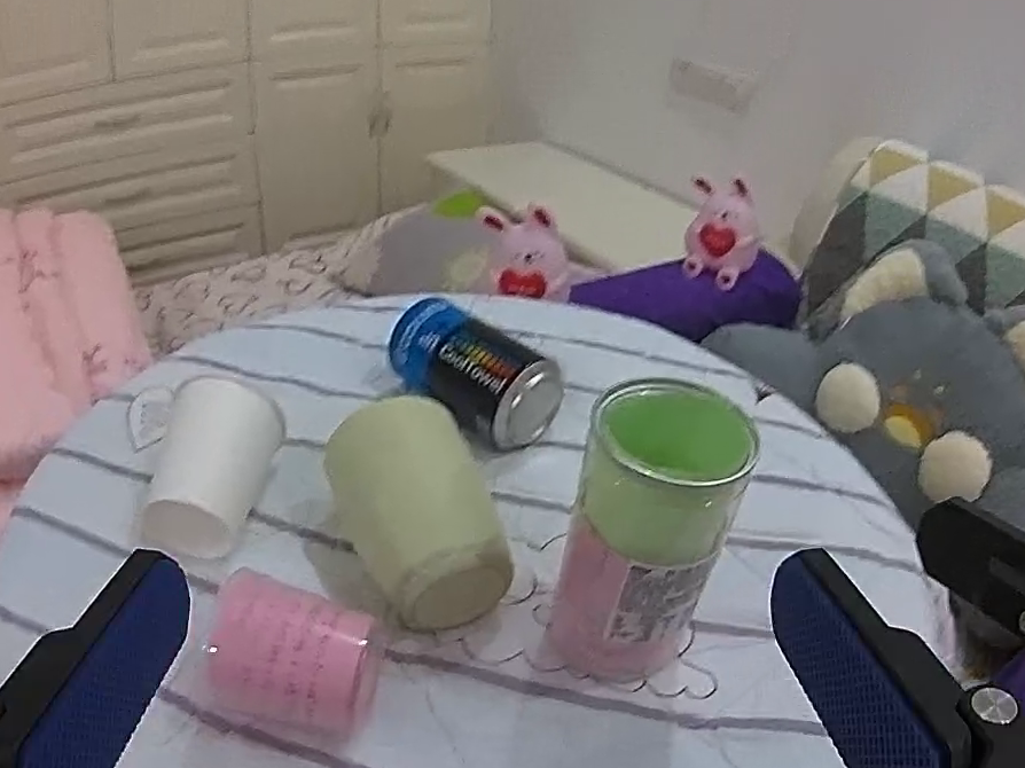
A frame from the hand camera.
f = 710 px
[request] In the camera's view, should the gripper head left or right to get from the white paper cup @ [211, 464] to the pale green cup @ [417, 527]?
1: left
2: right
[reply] 2
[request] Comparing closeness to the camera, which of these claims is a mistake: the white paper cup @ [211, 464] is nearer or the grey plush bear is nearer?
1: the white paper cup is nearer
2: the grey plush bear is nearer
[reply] 2
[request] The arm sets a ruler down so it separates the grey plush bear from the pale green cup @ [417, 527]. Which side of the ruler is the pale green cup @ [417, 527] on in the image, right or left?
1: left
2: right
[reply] 1
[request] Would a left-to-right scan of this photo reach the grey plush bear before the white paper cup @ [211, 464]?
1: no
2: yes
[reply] 1
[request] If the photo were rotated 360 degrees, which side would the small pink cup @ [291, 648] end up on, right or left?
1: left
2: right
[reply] 1
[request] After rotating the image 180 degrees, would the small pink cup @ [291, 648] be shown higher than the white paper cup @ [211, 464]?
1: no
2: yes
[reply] 2
